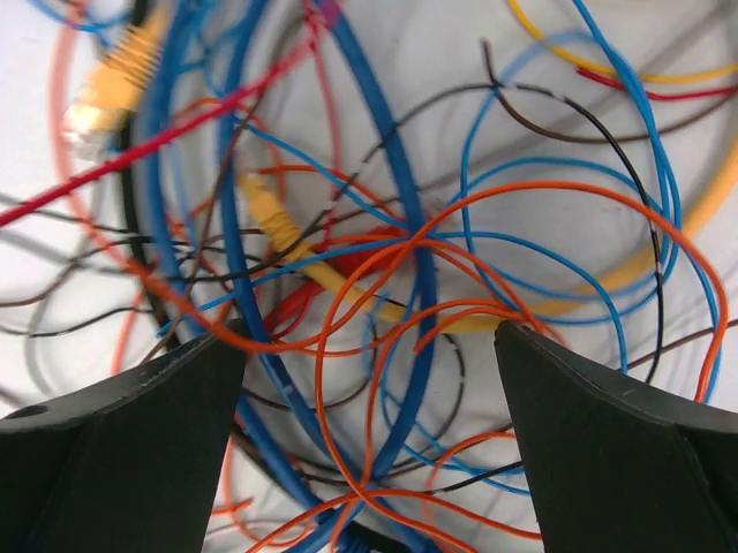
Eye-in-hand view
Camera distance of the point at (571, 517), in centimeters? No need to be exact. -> 9 centimeters.
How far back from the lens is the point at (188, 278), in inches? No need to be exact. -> 6 inches.
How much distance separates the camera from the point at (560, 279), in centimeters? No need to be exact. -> 15 centimeters.
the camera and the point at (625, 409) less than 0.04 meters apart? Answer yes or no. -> No.
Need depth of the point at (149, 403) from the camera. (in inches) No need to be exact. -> 3 inches.
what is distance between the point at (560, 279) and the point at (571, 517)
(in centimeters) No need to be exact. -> 8 centimeters.
